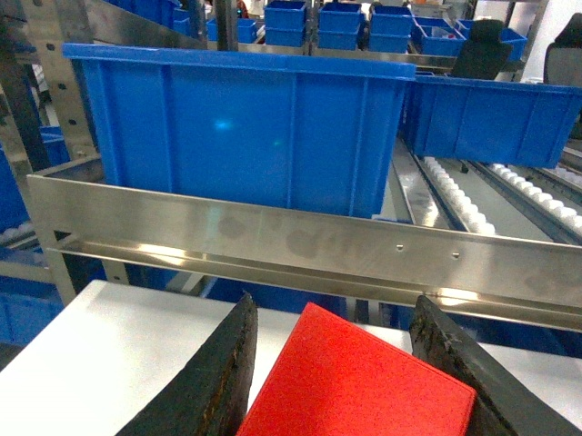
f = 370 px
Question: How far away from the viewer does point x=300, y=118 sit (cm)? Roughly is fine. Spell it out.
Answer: Thirty-five centimetres

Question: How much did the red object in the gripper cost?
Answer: The photo can't tell us its price.

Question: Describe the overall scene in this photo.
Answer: A black two-fingered gripper holds a red object over a white surface. Behind it stands a metal rack holding several blue containers, with rows of white rollers visible on the right. More blue containers sit on a higher level in the background.

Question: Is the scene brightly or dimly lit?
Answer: Brightly lit

